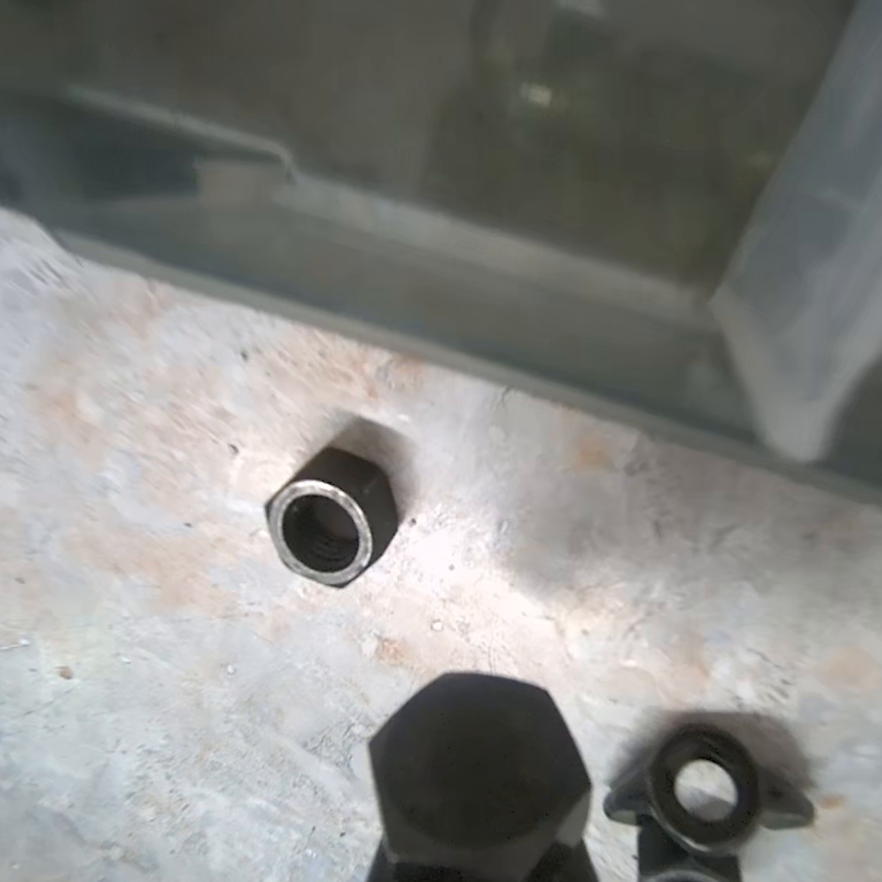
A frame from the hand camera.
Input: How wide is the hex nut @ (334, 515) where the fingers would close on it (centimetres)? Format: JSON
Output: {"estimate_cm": 2.4}
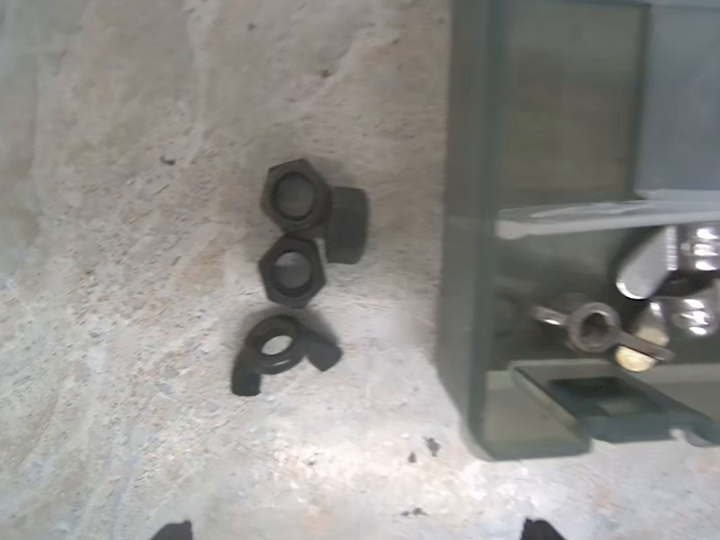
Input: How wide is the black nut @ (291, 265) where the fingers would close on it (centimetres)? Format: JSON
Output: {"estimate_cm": 2.0}
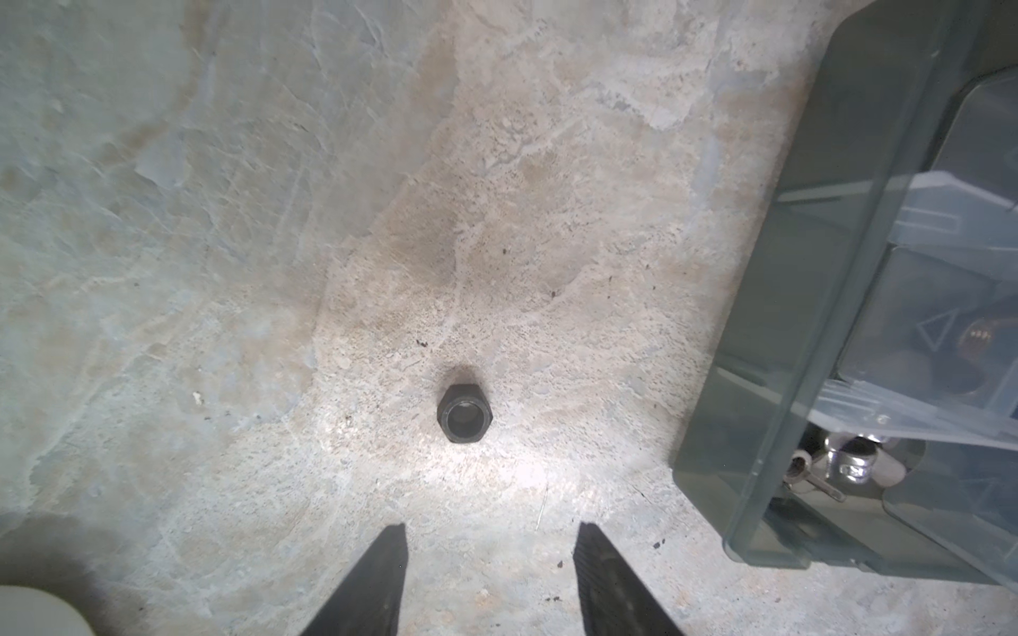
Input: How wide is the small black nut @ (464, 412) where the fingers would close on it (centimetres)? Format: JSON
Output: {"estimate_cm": 2.1}
